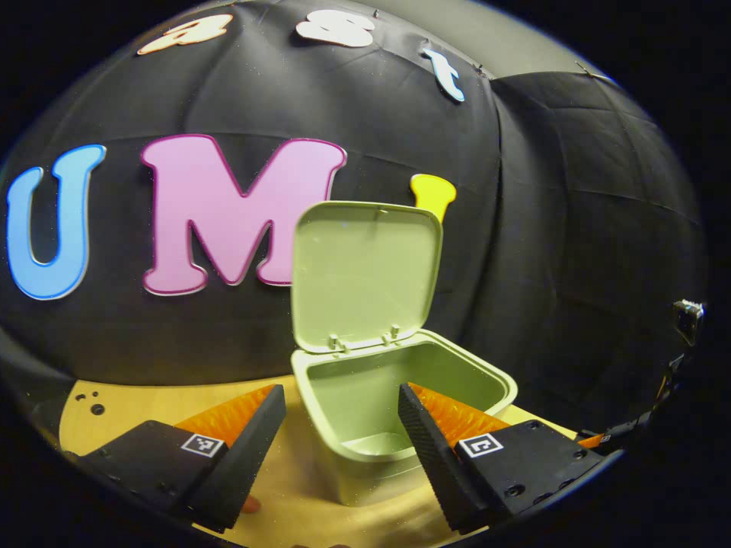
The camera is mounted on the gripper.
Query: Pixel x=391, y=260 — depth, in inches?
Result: Around 11.1 in.
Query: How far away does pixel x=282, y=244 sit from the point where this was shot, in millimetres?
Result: The camera is 401 mm from pixel x=282, y=244.
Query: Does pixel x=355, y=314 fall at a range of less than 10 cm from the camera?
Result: no
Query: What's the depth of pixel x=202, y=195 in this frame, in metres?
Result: Roughly 0.304 m.
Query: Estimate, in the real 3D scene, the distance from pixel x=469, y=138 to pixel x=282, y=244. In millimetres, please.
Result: I'd say 571 mm.
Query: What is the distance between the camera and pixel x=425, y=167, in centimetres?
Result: 47.8 cm or so.
